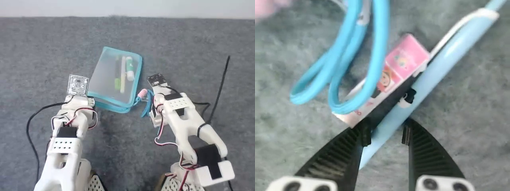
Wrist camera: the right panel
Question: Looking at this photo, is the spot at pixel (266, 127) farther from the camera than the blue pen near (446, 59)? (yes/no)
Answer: yes

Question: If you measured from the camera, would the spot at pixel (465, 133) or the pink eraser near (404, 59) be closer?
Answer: pink eraser near (404, 59)

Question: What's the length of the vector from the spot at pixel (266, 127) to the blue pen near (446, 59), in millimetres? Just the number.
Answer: 122

